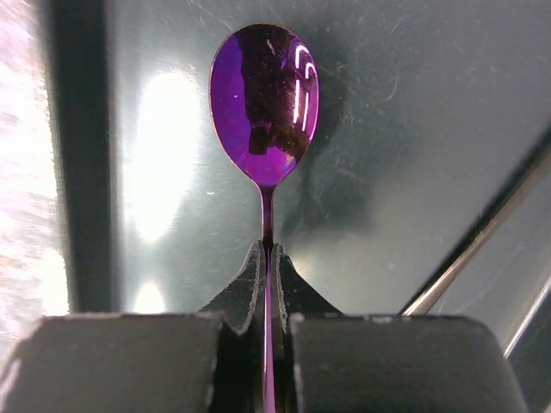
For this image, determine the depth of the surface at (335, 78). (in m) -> 0.135 metres.
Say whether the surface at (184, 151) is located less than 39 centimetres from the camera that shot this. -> Yes.
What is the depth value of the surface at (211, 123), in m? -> 0.151 metres.
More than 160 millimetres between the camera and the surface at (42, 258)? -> Yes.
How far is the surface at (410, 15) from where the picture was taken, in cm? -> 12.2 centimetres.
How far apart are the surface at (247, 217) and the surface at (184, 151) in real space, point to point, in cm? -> 4.3 centimetres.
